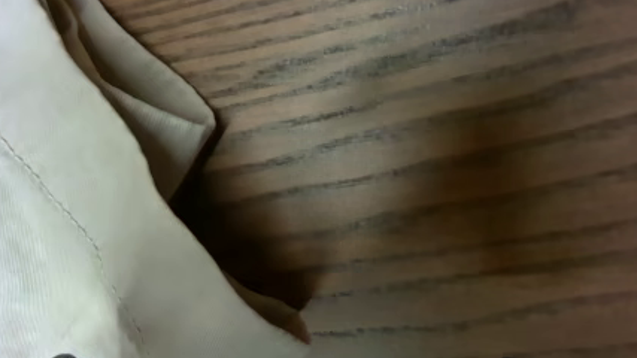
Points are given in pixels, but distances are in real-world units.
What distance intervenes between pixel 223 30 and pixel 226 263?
62mm

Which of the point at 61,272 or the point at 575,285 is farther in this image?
the point at 61,272

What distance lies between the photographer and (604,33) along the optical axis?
0.360 ft

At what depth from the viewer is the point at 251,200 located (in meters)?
0.129

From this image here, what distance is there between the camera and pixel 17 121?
0.133 meters

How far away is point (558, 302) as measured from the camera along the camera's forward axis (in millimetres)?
119

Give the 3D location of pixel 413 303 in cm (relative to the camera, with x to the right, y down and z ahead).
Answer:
(2.4, 3.2, 12.5)

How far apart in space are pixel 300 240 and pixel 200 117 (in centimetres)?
4.2

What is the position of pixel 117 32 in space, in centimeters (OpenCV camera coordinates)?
(-5.4, -3.9, 12.8)

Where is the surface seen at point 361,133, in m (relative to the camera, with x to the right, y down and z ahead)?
(0.010, -0.011, 0.121)

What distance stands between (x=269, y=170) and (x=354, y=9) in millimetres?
44

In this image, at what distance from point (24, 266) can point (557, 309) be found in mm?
150

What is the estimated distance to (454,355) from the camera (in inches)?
4.95

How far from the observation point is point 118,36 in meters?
0.128

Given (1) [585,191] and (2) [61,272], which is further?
(2) [61,272]

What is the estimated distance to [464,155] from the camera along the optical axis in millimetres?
118

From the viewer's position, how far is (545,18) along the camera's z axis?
4.38 inches

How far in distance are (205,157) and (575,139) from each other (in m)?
0.090

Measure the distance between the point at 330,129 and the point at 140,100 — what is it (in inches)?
2.08

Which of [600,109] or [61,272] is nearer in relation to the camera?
[600,109]

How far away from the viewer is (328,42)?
0.120 meters
